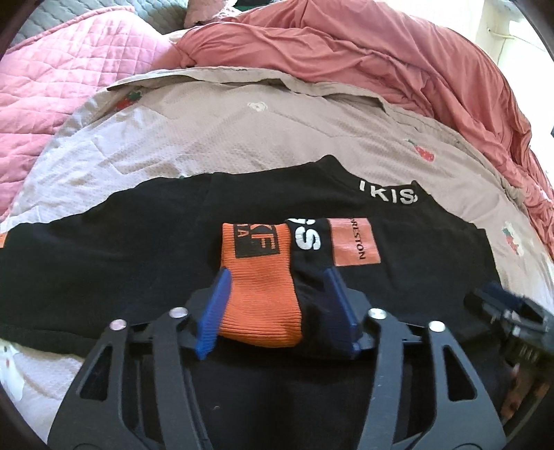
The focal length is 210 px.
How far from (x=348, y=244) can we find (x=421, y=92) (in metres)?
0.565

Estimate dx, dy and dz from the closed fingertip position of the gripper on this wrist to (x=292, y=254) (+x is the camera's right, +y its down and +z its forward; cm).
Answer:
(1.1, -1.1, 1.8)

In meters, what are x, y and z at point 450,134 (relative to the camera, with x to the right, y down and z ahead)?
(0.459, -0.229, 0.388)

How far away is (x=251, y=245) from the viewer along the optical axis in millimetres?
148

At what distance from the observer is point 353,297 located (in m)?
0.087

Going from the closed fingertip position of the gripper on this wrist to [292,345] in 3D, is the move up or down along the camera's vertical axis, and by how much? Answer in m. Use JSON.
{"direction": "down", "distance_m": 0.037}

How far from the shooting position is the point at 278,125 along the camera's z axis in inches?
11.28

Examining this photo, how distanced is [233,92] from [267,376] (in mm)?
410

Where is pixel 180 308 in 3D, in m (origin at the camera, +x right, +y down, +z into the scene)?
(-0.040, 0.037, 0.078)

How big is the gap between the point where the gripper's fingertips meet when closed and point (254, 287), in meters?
0.015

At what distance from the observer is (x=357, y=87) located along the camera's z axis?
383 millimetres

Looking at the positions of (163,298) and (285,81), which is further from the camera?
(285,81)

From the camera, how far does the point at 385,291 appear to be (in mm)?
146

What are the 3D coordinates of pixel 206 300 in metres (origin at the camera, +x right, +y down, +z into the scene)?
(-0.031, 0.035, 0.086)

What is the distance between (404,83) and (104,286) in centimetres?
68.1

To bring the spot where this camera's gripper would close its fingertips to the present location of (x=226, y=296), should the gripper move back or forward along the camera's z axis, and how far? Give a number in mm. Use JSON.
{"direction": "back", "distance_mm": 25}

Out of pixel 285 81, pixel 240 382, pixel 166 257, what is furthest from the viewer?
pixel 285 81

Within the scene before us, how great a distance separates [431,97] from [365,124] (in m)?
0.334

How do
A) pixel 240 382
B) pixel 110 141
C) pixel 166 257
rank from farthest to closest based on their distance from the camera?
pixel 110 141
pixel 166 257
pixel 240 382

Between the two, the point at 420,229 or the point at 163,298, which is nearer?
the point at 163,298

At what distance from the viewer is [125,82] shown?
25.8 cm

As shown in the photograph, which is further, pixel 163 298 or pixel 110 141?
pixel 110 141

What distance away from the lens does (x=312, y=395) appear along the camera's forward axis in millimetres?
91

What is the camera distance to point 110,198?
15.4 cm

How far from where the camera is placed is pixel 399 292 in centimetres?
14.7

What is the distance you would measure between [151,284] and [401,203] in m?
0.251

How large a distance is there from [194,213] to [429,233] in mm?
240
